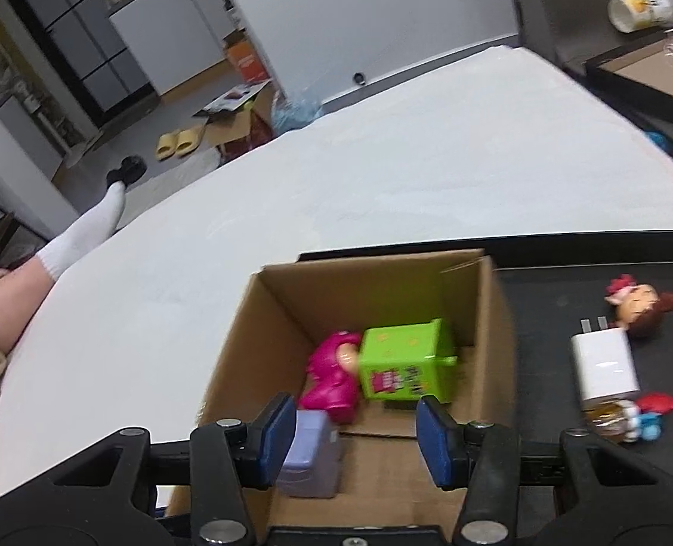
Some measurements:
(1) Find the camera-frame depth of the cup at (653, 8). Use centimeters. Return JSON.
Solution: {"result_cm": 48.6}
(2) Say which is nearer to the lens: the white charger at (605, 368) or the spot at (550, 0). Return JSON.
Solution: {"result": "white charger at (605, 368)"}
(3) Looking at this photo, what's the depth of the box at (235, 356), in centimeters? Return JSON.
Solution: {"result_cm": 27.1}
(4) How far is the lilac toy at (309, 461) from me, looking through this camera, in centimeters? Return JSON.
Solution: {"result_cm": 24.5}
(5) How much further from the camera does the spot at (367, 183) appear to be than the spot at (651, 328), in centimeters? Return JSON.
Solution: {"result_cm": 24.4}
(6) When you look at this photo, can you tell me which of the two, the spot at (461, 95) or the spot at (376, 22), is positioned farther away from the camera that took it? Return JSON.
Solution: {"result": "spot at (376, 22)"}
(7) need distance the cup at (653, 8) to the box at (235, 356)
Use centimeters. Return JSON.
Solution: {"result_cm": 77.9}
